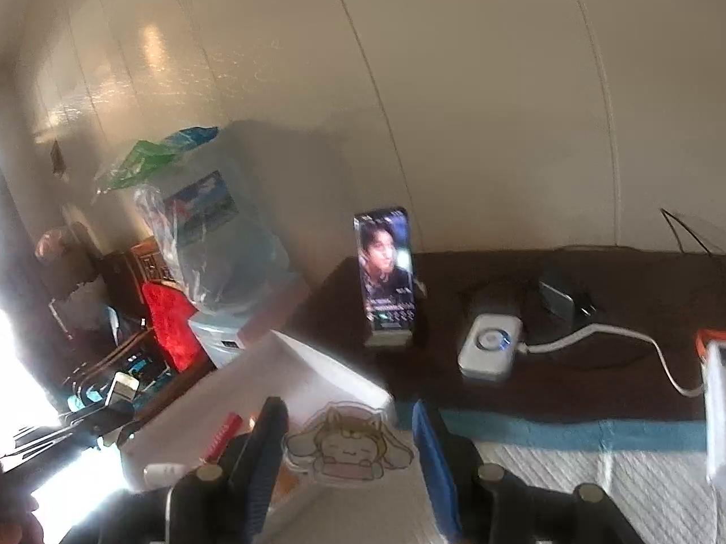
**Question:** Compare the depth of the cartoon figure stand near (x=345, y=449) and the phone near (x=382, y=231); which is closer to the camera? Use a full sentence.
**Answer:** Comparing how far the cartoon figure stand near (x=345, y=449) and the phone near (x=382, y=231) are from the camera, the nearer is the cartoon figure stand.

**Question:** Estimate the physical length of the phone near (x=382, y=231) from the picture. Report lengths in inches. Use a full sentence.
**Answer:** The longest visible dimension of the phone near (x=382, y=231) is 7.1 inches.

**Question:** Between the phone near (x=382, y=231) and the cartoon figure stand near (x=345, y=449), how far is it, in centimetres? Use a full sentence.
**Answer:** The real-world distance between the cartoon figure stand near (x=345, y=449) and the phone near (x=382, y=231) is approximately 37.5 centimetres.

